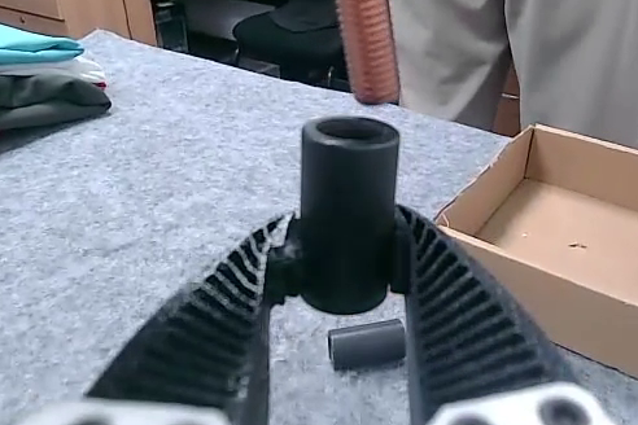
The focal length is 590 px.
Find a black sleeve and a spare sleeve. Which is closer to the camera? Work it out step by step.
Black sleeve: at (349, 213), depth ≈ 12.0 cm
Spare sleeve: at (366, 344), depth ≈ 26.0 cm
Comparison: 12.0 < 26.0
Closer to the camera: black sleeve
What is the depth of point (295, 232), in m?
0.130
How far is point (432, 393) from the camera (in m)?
0.088
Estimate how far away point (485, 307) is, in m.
0.101
